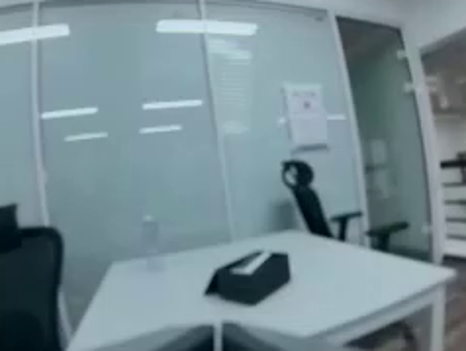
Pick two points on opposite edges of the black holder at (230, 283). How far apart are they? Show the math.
Actual size ~ 22.2 cm
Opposite edges: (218, 295), (286, 261)
Size in the image = sqrt((286 - 218)**2 + (295 - 261)**2) = 76 px
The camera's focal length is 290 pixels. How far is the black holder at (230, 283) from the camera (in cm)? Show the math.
Distance from the camera = focal length * actual size / size in the image = 290 * 22.2 / 76 = 84.7 cm
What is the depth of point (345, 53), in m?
2.346
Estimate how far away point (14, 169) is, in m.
1.532
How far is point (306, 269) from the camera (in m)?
0.964
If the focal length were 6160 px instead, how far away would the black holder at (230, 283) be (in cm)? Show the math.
Distance from the camera = focal length * actual size / size in the image = 6160 * 22.2 / 76 = 1799.4 cm
